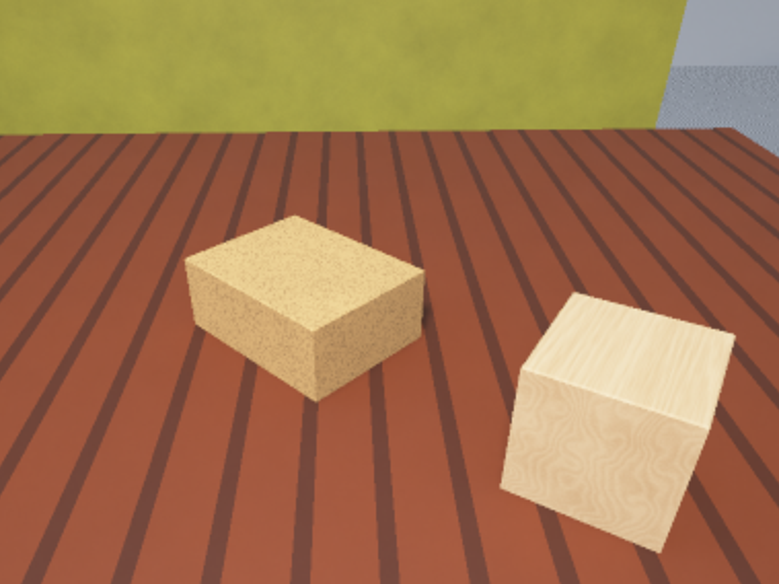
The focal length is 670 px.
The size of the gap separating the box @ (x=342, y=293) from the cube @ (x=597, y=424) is 0.074 m.
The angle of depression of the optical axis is 30 degrees.
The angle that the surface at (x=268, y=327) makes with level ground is 90 degrees.
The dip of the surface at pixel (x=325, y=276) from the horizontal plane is 0 degrees.
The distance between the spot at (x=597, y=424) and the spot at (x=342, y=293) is 0.126 m.
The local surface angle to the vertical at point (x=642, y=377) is 90 degrees.
